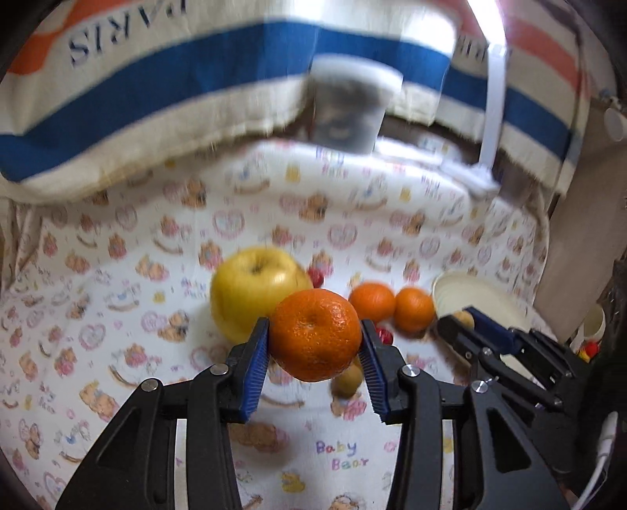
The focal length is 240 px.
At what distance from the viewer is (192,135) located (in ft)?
0.544

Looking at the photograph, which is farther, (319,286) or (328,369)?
(319,286)

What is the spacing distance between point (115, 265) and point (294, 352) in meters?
0.279

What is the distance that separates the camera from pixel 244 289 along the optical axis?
0.161m

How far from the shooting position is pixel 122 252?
23.3 centimetres

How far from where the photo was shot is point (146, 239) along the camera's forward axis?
23.7 cm

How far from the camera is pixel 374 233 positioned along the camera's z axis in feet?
0.946

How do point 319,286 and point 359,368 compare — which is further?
point 319,286

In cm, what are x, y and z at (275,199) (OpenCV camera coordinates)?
(-3.9, -6.6, 24.6)

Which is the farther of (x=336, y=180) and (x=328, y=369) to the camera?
(x=336, y=180)

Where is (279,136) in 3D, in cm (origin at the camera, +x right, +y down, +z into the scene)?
(-3.5, -13.6, 23.4)

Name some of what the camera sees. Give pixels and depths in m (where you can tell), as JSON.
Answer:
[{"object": "orange tangerine", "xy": [316, 336], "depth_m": 0.096}, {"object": "cup", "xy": [594, 324]}, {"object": "big yellow apple", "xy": [253, 292], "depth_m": 0.162}]

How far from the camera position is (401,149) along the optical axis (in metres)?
0.284

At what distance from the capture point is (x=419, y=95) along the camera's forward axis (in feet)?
0.752

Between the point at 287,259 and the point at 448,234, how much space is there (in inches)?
9.76

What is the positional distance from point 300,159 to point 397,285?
0.663 feet

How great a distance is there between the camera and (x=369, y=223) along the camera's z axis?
0.280m
